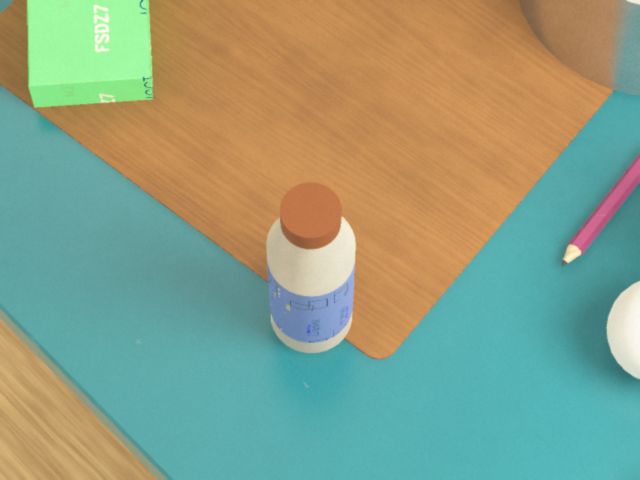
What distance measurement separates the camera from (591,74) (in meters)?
1.02

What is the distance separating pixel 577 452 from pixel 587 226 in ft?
0.43

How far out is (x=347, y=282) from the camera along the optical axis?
89.3 cm

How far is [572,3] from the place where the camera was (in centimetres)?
97.5

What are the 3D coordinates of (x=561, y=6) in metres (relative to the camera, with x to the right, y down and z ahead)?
(0.136, -0.132, 0.988)

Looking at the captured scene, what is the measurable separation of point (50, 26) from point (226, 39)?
10.4cm

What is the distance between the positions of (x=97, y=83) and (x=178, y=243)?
0.10 metres

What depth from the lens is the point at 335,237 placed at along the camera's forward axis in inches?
33.61

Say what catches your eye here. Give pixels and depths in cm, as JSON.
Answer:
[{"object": "bottle", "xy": [311, 269], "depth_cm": 86.5}]

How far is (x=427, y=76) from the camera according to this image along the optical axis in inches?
40.54

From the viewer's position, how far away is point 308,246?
2.785ft

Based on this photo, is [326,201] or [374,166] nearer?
[326,201]

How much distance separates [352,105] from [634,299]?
210mm

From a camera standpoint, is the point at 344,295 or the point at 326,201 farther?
the point at 344,295

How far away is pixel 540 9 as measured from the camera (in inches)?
39.97

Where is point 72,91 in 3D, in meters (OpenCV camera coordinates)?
(-0.142, -0.085, 1.007)

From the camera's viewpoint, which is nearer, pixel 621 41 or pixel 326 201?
pixel 326 201

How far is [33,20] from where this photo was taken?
101.5cm
